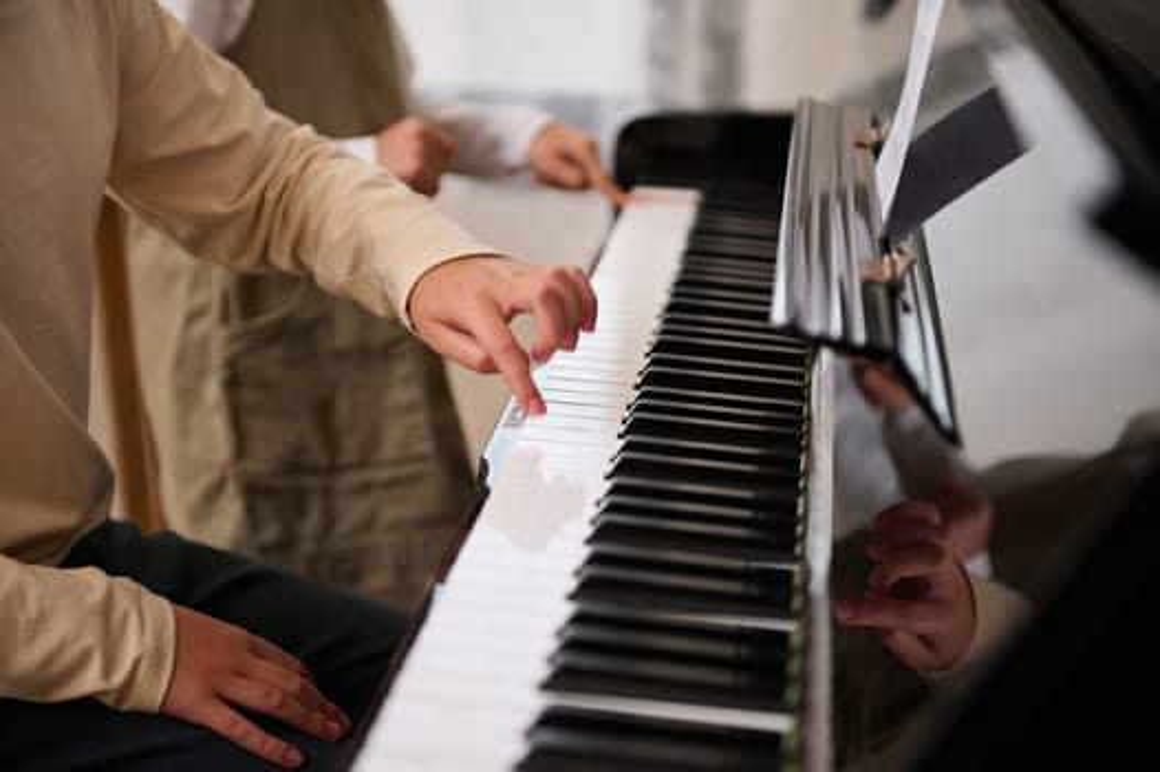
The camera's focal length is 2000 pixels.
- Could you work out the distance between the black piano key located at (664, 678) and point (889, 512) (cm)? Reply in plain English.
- They're about 16.1 cm apart.
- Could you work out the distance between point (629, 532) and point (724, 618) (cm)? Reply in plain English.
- They're about 7.1 cm apart.
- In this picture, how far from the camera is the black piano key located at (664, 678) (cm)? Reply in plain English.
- Around 76.3 cm.
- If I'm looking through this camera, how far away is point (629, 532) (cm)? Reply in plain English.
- Estimated at 84.4 cm.
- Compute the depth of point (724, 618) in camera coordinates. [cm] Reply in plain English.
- It's roughly 79.1 cm from the lens.
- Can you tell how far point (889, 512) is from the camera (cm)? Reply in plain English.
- 87.4 cm from the camera.
